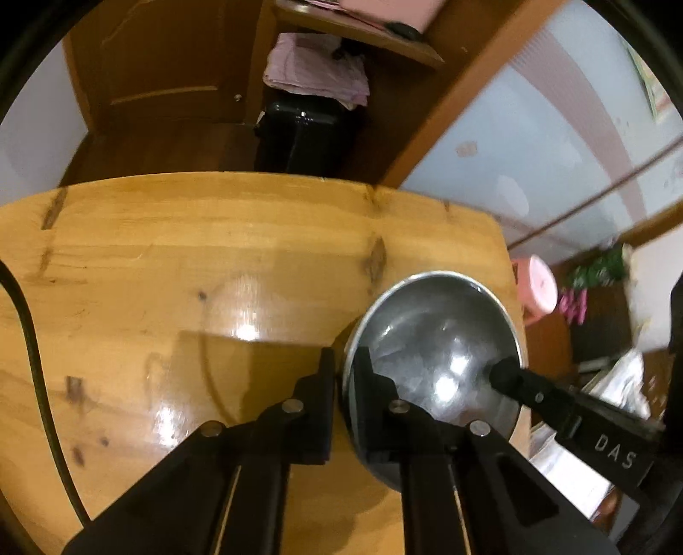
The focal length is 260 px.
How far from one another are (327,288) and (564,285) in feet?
6.96

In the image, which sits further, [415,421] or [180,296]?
[180,296]

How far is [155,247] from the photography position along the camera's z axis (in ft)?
0.44

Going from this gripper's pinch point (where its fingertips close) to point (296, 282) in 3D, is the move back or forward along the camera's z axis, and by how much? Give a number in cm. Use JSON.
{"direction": "forward", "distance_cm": 2.5}

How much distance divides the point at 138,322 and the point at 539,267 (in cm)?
120.6

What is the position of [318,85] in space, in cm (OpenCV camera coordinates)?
(-5.1, -50.5, 50.3)

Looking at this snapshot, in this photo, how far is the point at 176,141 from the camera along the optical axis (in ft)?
2.71

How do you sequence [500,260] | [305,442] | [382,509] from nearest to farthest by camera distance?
[305,442]
[382,509]
[500,260]

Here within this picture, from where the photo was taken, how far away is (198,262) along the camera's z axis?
0.459ft

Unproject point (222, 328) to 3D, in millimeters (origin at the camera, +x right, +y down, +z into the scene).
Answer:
(-65, 21, 135)

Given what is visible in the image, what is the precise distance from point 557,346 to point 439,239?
1.74m

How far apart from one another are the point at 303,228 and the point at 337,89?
1.928ft

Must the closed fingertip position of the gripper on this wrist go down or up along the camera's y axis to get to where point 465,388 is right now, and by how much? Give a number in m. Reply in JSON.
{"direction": "down", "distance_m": 0.023}

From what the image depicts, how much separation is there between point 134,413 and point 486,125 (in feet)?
2.06

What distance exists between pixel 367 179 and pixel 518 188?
1.449 feet

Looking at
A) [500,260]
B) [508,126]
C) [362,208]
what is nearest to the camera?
[362,208]

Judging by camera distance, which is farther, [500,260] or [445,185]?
[445,185]

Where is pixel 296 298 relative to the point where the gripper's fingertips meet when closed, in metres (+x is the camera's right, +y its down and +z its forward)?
(-0.025, -0.030, 0.022)

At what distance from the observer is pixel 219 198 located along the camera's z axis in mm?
155

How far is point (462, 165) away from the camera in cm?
50.9

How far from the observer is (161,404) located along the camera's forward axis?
0.11 meters

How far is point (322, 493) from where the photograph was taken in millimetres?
122

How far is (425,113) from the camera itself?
1.207ft

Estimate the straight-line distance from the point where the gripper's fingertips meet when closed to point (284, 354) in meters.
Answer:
0.03

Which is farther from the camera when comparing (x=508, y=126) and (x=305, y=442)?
(x=508, y=126)

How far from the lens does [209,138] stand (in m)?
0.88

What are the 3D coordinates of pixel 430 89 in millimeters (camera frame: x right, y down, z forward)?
(161, -353, 343)
